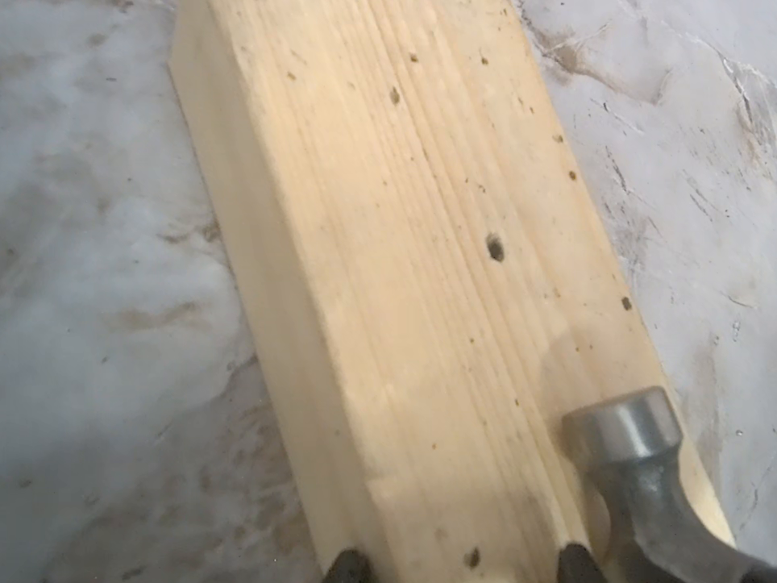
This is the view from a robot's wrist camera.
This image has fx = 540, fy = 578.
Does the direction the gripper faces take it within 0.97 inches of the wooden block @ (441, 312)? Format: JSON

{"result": false}

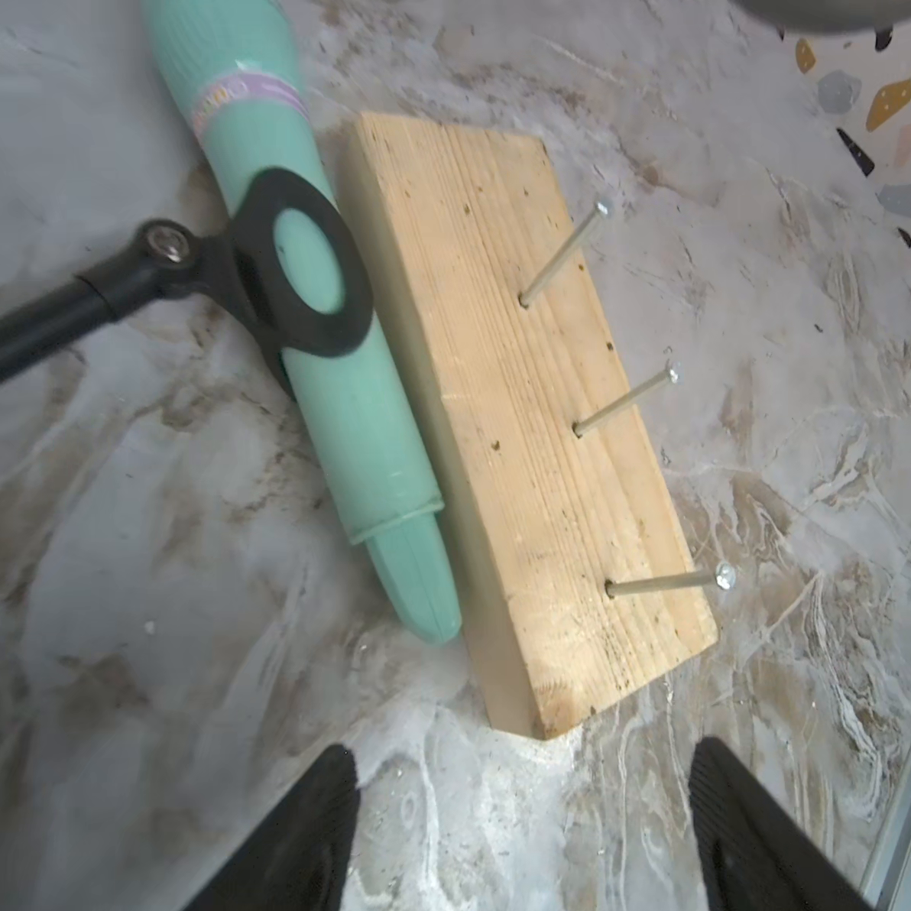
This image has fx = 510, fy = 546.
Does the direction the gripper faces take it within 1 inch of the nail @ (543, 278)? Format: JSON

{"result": false}

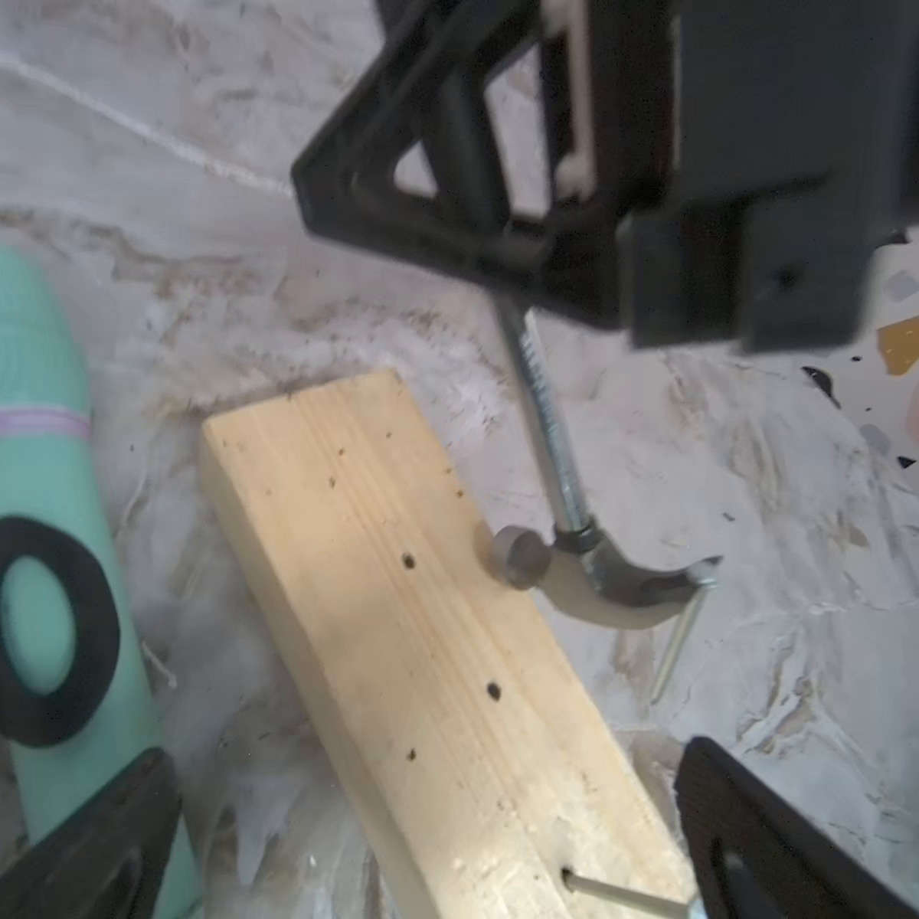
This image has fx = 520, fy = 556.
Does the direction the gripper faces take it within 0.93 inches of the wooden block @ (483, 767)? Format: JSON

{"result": false}

